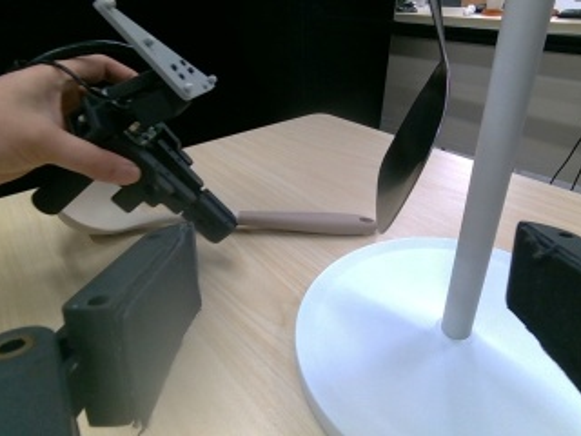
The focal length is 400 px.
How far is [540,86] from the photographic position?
4.001ft

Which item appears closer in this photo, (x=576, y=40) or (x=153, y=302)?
(x=153, y=302)

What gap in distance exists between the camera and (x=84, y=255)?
0.360 m

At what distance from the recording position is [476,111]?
141.3 centimetres

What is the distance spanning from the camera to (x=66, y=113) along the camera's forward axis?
0.278 meters

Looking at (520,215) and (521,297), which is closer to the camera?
(521,297)

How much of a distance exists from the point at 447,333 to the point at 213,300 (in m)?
0.165

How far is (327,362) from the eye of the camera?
22.9cm

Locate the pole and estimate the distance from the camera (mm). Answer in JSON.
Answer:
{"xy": [489, 164], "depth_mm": 179}

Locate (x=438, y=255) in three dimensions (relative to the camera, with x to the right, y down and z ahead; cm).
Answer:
(12.0, 3.0, 31.0)

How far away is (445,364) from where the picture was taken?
0.222m

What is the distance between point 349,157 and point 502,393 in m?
0.361

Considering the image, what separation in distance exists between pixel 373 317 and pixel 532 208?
24.1 cm

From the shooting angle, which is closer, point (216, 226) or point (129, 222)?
point (216, 226)

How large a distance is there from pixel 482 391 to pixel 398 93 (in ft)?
5.297

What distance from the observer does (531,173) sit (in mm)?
1338

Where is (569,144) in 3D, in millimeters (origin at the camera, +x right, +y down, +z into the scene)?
(905, -239, 1211)

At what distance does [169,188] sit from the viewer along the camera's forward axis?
28.7 centimetres
